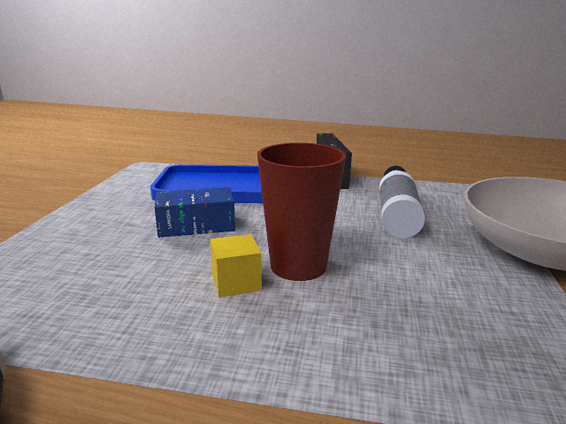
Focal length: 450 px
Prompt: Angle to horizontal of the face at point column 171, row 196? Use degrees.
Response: Approx. 0°.

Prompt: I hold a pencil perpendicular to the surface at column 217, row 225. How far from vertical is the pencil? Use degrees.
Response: Approx. 90°.

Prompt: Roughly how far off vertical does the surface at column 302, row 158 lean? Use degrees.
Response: Approx. 6°.

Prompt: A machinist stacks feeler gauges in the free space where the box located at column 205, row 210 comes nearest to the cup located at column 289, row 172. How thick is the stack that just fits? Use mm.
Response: Approx. 68 mm.

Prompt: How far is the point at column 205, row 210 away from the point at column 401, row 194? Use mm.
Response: Approx. 205 mm.

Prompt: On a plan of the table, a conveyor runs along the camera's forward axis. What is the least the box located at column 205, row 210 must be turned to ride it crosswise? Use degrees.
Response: Approx. 12°.

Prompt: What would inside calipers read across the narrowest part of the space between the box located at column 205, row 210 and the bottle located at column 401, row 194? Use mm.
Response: Approx. 154 mm.

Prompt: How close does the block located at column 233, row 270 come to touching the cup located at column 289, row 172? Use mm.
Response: Approx. 13 mm.

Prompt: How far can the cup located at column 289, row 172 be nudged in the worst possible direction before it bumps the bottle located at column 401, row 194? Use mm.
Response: Approx. 80 mm.

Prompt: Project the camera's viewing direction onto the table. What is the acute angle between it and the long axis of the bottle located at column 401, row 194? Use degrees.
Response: Approx. 9°.

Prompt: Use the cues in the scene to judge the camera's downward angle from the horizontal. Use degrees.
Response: Approx. 23°.

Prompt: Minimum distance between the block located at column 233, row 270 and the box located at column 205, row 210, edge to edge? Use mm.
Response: Approx. 83 mm.

